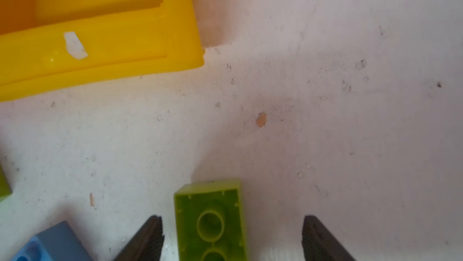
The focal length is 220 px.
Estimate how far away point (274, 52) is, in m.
0.134
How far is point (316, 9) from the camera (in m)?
0.135
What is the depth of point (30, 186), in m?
0.136
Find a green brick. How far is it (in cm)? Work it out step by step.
Position in the image: (213, 241)
Edges: (178, 246), (245, 240)
Size in pixels = sqrt((245 - 178)^2 + (246 - 240)^2) = 67 px
True size ≈ 3.2 cm
Distance = focal length * true size / size in pixels = 220 * 3.2 / 67 = 10.5 cm
